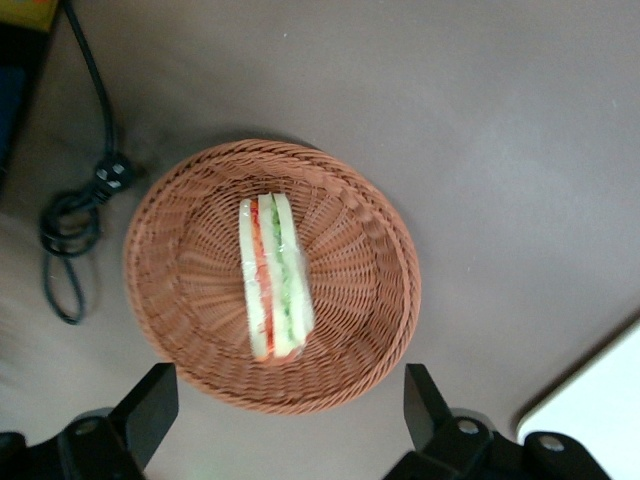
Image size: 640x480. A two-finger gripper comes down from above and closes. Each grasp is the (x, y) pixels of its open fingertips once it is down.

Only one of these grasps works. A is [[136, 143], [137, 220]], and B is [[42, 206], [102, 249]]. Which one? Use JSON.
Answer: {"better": "B", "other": "slips"}

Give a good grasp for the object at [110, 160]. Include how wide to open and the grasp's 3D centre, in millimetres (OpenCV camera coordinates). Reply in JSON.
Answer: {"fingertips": [[81, 178], [117, 205]], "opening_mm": 44, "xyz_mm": [-235, -56, 405]}

